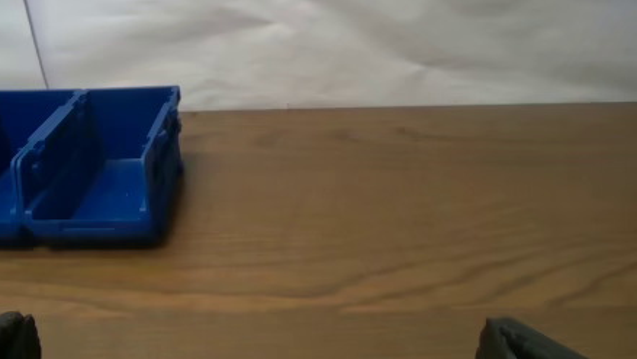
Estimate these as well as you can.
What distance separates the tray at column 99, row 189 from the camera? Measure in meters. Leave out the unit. 0.434
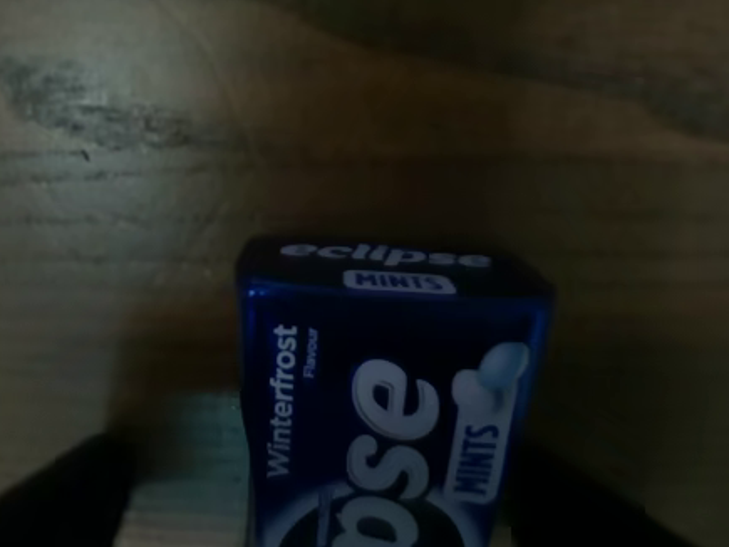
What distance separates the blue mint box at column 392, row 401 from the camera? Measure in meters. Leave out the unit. 0.068
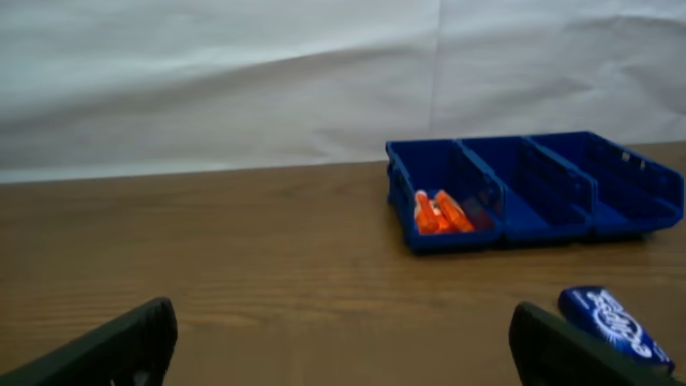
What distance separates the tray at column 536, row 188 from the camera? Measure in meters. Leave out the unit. 0.454
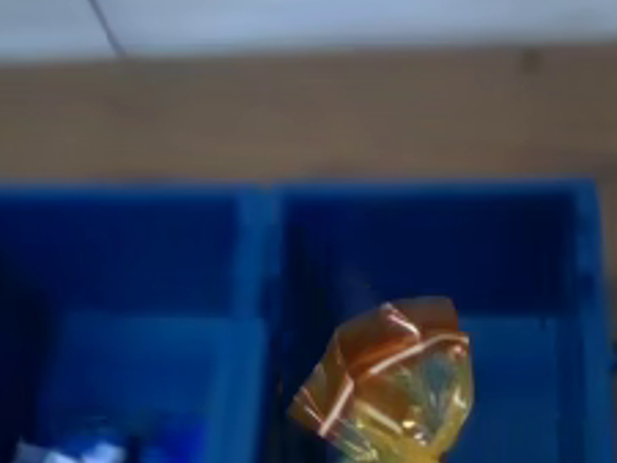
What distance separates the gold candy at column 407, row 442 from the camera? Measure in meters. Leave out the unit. 0.106
